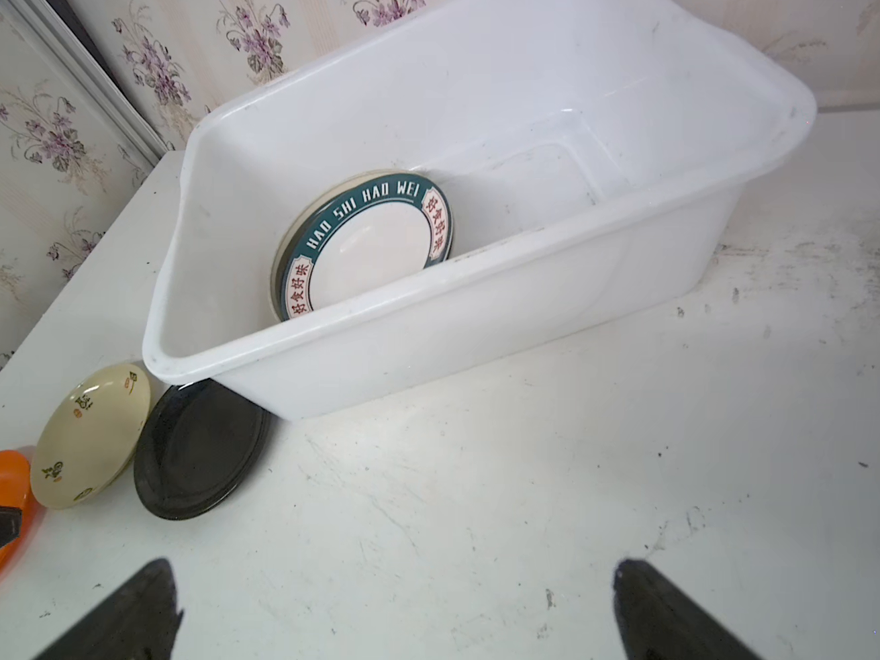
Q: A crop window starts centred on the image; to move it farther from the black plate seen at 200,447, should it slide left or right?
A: Right.
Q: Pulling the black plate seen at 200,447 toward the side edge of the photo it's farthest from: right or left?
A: Right.
